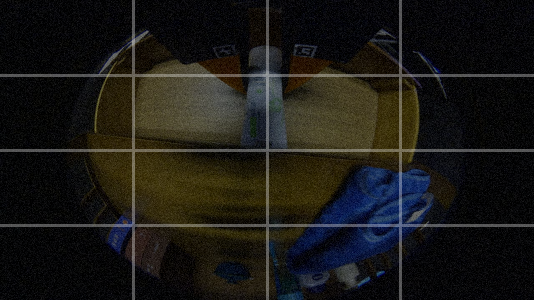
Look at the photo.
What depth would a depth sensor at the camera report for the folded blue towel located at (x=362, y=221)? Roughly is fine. 0.07 m
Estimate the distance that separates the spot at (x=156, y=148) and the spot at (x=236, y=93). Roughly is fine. 0.12 m
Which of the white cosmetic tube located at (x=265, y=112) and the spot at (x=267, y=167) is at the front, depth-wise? The spot at (x=267, y=167)
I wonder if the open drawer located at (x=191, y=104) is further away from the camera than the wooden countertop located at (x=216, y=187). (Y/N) Y
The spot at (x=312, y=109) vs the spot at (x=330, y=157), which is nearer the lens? The spot at (x=330, y=157)
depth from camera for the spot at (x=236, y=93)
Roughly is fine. 0.16 m
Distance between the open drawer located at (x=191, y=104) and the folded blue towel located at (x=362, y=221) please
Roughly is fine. 0.24 m
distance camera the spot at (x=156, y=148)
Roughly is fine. 0.08 m
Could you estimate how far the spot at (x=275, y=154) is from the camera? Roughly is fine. 0.09 m
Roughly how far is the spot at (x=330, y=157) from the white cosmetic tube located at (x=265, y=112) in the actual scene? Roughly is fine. 0.07 m
